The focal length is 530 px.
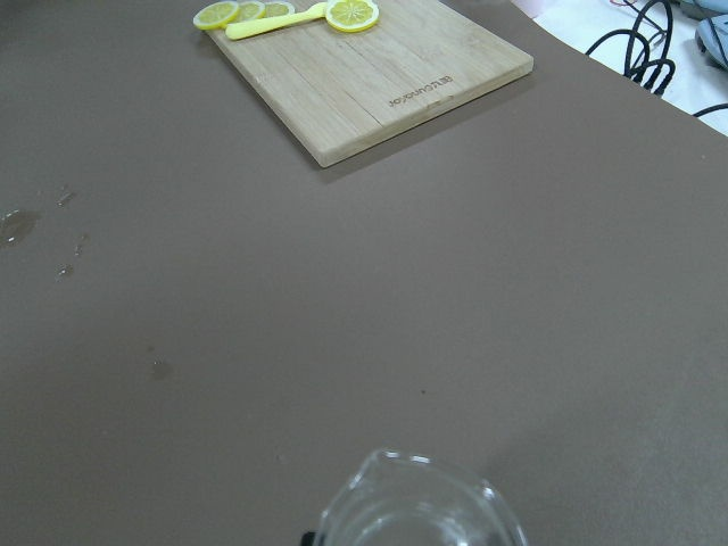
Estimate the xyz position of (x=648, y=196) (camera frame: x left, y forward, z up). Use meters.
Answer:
(-0.223, 0.412, 0.059)

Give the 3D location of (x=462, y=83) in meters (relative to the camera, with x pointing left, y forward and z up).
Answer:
(-0.092, 0.497, 0.178)

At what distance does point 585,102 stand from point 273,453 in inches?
16.18

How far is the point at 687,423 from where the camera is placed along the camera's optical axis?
30.2cm

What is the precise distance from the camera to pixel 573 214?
1.339 feet

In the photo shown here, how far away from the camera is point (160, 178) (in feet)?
1.584

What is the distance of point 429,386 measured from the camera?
332mm

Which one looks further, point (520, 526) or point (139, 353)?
point (139, 353)

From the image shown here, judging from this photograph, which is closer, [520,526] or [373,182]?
[520,526]

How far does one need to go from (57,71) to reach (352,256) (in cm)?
47.6

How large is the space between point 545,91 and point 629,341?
0.906 ft

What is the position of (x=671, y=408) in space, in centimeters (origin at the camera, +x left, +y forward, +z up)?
(-18.0, 30.8, -8.1)

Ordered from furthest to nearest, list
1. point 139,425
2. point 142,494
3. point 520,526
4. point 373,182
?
point 373,182, point 139,425, point 142,494, point 520,526

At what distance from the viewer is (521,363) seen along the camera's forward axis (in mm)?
335

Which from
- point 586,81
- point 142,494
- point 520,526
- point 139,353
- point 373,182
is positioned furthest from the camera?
point 586,81

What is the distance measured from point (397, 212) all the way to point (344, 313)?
10.4cm

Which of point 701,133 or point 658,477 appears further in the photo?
point 701,133

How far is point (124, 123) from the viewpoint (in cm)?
54.3

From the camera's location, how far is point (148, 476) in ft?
1.028

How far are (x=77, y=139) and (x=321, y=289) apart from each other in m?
0.333

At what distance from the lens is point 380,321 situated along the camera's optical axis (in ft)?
1.196

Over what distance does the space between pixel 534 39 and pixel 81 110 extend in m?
0.491

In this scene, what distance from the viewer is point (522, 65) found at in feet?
1.673
